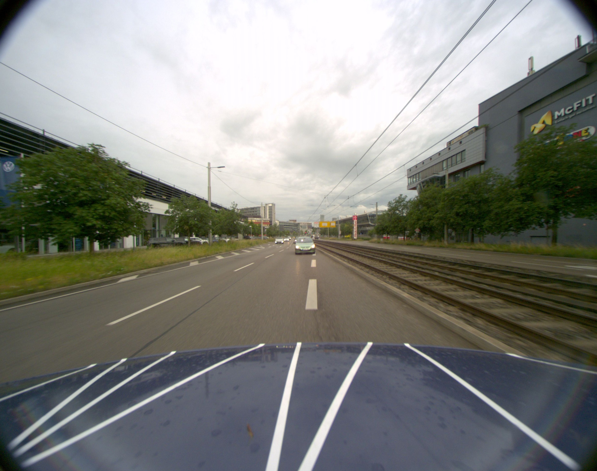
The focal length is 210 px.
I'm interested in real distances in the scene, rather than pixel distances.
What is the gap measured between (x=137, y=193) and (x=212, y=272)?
27.7 ft

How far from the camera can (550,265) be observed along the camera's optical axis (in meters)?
11.0

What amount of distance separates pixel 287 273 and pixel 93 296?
6613mm

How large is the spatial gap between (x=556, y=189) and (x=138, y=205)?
3279 centimetres

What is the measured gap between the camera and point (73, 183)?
10.9 meters

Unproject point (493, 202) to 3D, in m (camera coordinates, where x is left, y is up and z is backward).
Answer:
(-22.61, 4.09, -24.52)

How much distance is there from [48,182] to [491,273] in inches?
846

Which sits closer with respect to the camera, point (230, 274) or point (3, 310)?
point (3, 310)

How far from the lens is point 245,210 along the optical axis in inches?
1326

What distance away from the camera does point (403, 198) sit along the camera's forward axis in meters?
43.0

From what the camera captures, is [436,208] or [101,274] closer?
[101,274]

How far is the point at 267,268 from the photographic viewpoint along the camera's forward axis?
11.3m

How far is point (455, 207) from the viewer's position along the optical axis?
90.4 ft

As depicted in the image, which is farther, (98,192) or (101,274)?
(98,192)

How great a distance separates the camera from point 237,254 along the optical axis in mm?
20428

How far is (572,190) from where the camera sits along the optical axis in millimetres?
17722

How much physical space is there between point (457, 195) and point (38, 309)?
34.6 metres

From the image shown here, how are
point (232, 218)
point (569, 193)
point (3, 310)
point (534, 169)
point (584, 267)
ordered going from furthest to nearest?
point (232, 218) → point (534, 169) → point (569, 193) → point (584, 267) → point (3, 310)

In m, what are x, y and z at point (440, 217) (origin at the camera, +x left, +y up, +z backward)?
(-19.04, 2.69, -28.33)

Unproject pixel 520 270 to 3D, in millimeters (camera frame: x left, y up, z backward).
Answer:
(-8959, -1332, -8509)

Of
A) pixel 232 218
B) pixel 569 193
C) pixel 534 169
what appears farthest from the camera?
pixel 232 218

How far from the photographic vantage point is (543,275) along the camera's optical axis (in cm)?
760

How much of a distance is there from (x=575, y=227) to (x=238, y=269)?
4014 cm
